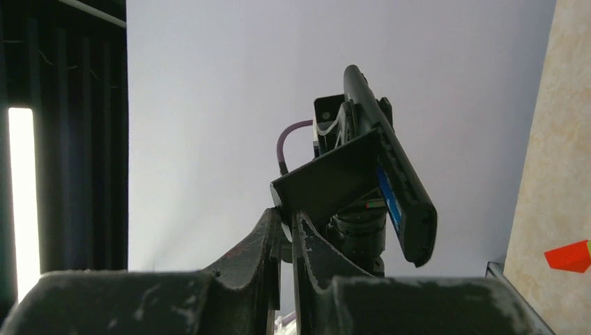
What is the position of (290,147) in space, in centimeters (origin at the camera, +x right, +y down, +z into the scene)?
(-1.1, -5.1, 70.4)

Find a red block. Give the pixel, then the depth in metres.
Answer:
[571,255], 0.366 metres

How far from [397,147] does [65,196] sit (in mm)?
2151

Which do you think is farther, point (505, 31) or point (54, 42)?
point (54, 42)

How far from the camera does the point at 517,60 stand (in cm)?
56.5

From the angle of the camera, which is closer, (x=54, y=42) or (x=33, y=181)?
(x=33, y=181)

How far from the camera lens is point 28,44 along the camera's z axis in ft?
4.905

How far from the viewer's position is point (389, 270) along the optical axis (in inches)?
26.96

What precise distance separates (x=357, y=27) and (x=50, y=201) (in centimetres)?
191.7

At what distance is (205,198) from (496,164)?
26.28 inches

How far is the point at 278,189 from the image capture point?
5.54 inches

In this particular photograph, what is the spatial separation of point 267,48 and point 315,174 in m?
0.610

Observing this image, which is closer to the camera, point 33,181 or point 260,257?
point 260,257

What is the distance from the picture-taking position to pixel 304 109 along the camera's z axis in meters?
0.683

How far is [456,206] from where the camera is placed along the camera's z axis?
63.0 centimetres

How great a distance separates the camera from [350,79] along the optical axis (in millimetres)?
214

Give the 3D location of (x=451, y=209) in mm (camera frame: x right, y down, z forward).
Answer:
(329, 83, 634)

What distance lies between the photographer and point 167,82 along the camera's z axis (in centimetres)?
76.0
